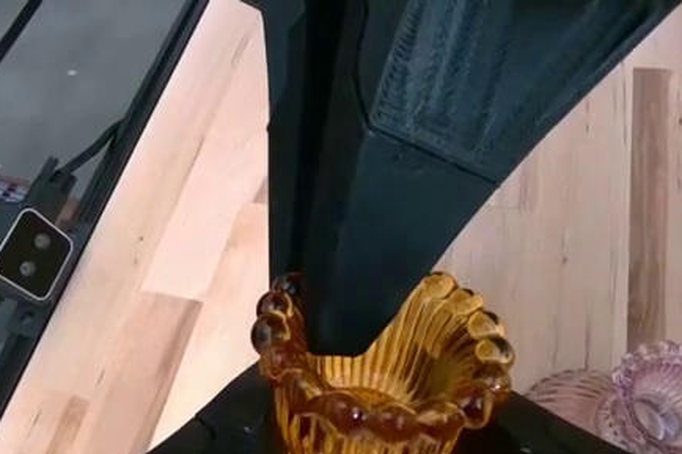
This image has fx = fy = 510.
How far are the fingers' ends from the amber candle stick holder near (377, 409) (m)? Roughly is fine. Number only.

0.04

